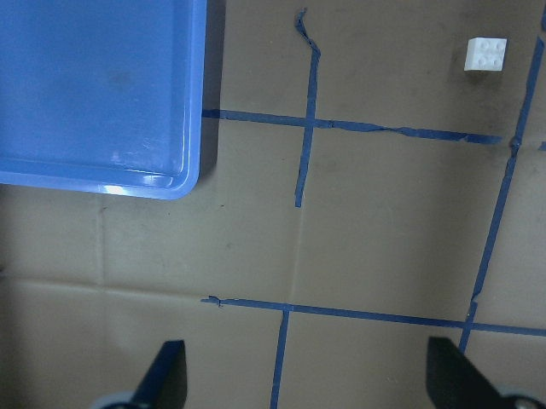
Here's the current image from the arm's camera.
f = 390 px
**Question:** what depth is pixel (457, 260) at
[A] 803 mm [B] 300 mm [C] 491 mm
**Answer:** C

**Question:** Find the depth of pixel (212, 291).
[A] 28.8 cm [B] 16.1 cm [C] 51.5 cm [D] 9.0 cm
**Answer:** C

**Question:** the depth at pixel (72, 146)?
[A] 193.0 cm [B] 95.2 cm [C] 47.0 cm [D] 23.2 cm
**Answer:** C

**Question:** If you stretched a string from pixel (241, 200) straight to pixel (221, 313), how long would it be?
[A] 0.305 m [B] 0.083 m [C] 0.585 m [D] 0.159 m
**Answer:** D

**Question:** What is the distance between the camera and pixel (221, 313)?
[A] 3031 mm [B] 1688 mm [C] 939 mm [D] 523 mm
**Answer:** D

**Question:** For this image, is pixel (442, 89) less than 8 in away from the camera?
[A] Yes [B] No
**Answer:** B

